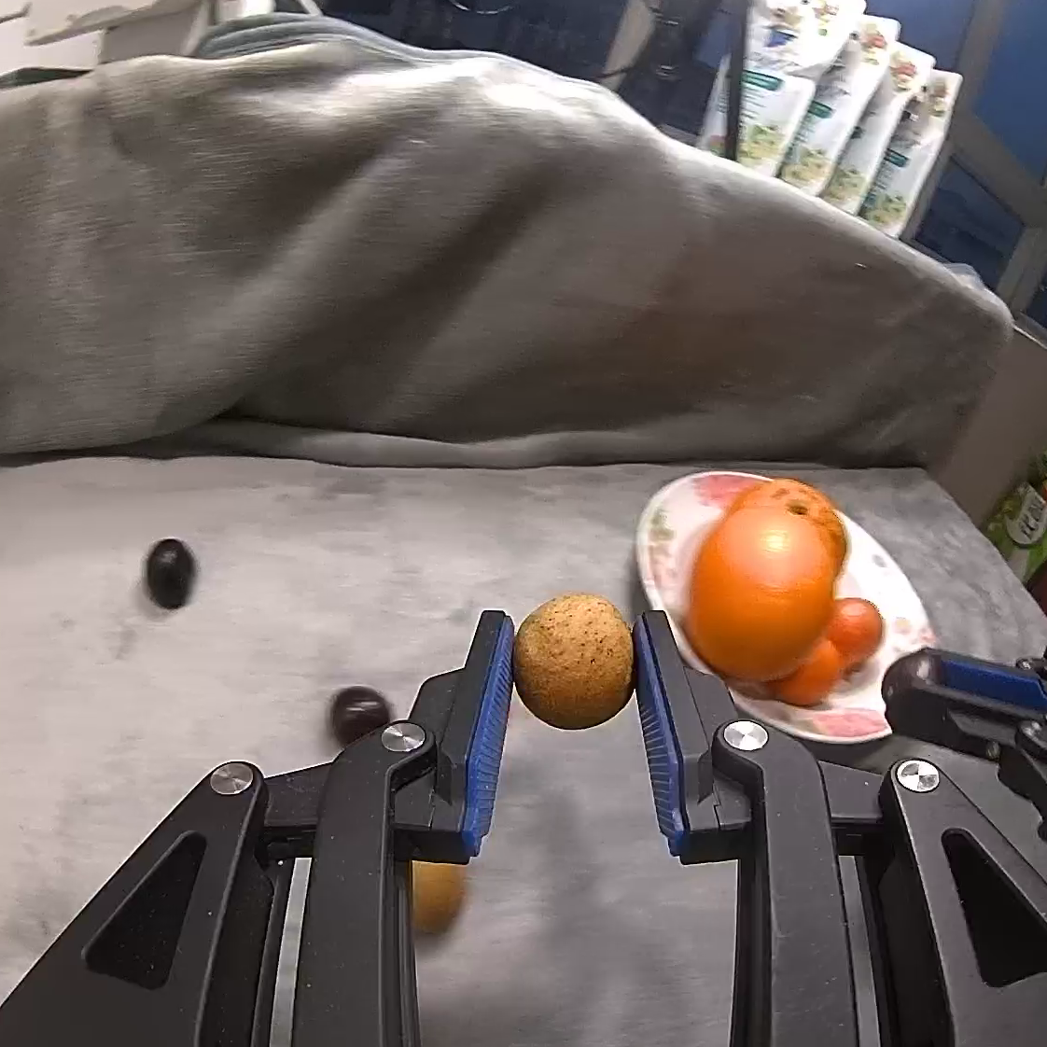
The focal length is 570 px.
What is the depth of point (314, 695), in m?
0.189
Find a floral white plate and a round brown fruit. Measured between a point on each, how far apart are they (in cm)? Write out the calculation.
Floral white plate: at (680, 514), depth ~ 30.3 cm
Round brown fruit: at (572, 653), depth ~ 11.0 cm
Gap across the image ~ 6.0 cm
Depth gap = 30.3 - 11.0 = 19.3 cm
Total distance = sqrt(gap across the image**2 + depth gap**2) = sqrt(6.0**2 + 19.3**2) = 20.2 cm
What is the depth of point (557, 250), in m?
0.267
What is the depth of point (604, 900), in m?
0.158
